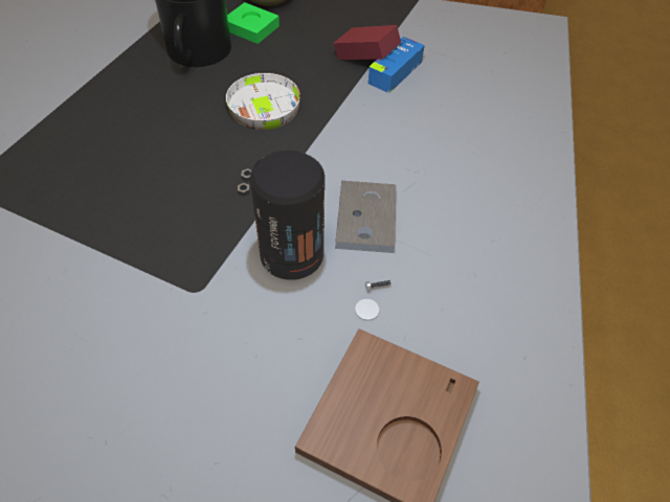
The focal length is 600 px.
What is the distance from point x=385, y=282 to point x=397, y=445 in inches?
6.4
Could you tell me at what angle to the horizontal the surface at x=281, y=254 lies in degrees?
90
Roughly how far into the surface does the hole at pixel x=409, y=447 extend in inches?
0.3
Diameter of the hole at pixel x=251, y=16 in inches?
1.0
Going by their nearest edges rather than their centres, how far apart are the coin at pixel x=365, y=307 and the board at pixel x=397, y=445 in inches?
0.7
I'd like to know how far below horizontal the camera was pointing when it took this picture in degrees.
53
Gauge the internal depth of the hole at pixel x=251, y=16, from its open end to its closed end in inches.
0.2
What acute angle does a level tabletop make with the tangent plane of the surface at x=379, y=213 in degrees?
0
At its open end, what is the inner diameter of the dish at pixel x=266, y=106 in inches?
3.6
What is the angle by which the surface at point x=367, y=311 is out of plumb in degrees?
90
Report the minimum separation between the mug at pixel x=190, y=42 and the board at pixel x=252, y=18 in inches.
0.3
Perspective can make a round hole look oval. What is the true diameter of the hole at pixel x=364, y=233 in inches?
0.6
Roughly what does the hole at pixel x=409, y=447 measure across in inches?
2.1
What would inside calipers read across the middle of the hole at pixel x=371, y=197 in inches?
0.7
